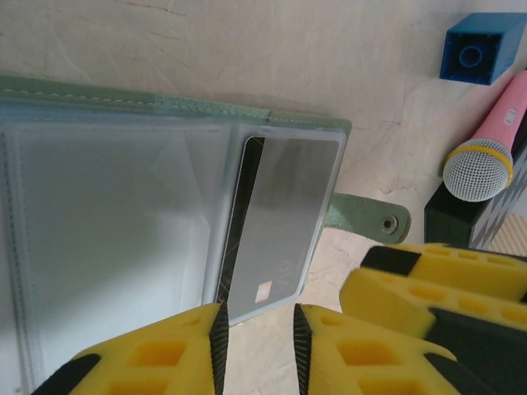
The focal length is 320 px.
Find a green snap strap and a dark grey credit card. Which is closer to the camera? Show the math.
Green snap strap: at (366, 216), depth ~ 17.3 cm
Dark grey credit card: at (280, 223), depth ~ 14.2 cm
Comparison: 14.2 < 17.3
Closer to the camera: dark grey credit card
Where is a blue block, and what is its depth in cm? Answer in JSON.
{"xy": [473, 51], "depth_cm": 20.2}
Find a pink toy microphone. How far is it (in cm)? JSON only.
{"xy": [482, 160], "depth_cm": 26.6}
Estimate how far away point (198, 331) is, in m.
0.072
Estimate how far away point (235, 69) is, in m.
0.110
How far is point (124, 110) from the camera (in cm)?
9.0
